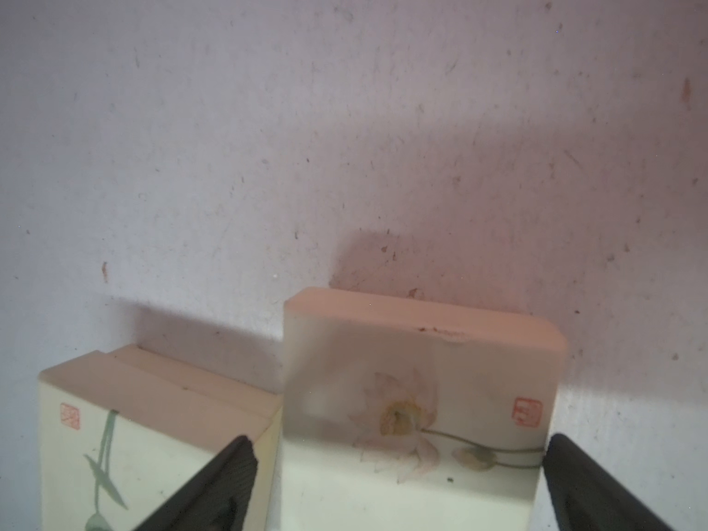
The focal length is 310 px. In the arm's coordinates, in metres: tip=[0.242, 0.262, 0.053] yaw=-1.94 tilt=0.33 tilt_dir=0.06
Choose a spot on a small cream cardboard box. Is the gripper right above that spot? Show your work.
Small cream cardboard box: pixel (399, 452)
Going straight down, the gripper lands at: (403, 448)
Offset right in the image: about -0.002 m
Offset up in the image: about -0.002 m
Image right, in the arm's axes = (cos(yaw), sin(yaw)) = (cos(-1.94), sin(-1.94)) = (-0.361, -0.933)
Image up, in the arm's axes = (-sin(yaw), cos(yaw)) = (0.933, -0.361)
Move = offset right * image right + offset up * image up = -0.002 * (-0.361, -0.933) + (-0.002) * (0.933, -0.361) = (-0.001, 0.003) m
New position = tip + move = (0.242, 0.262) + (-0.001, 0.003) = (0.241, 0.265) m
Distance to move = sqrt((-0.001)^2 + 0.003^2) = 0.003 m
Lined up (within 0.02 m)? 0.003 < 0.02, so yes
